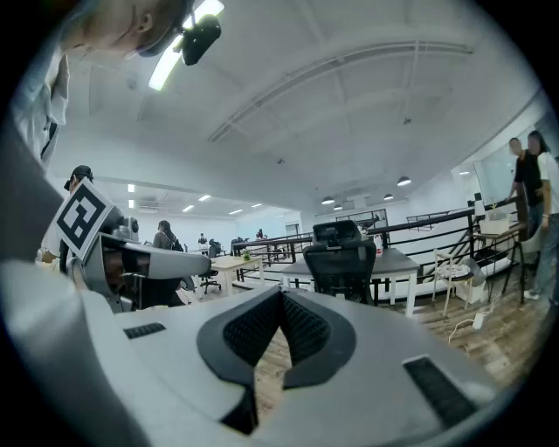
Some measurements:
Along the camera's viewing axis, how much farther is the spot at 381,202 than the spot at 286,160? 1.69 meters.
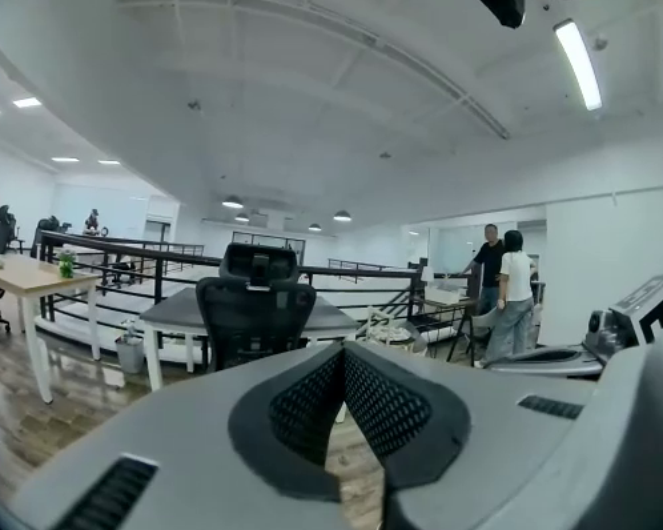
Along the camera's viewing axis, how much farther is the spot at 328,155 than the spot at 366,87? 1.75 meters.
